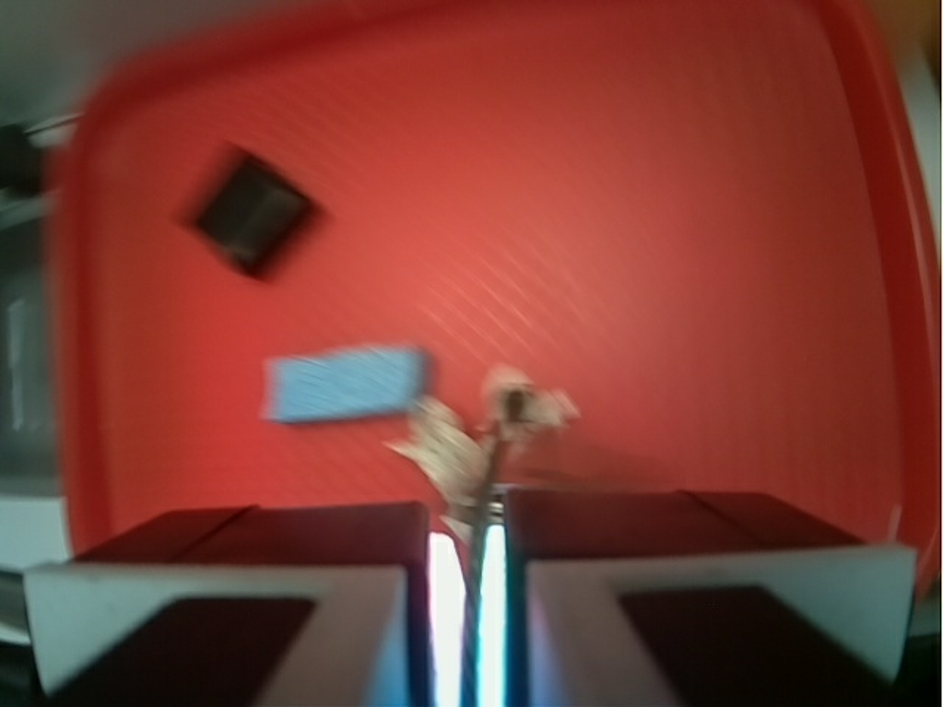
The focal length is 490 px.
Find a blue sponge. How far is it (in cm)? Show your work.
Position in the image: (348, 383)
Edge pixels: (269, 390), (424, 378)
Apparent span = √((424 − 269)² + (390 − 378)²) = 155 px
Real span ≈ 7.2 cm
Distance = focal length × real span / apparent span = 490 × 7.2 / 155 = 22.8 cm
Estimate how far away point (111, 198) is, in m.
0.26
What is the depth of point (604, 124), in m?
0.21
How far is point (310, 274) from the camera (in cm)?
23.5
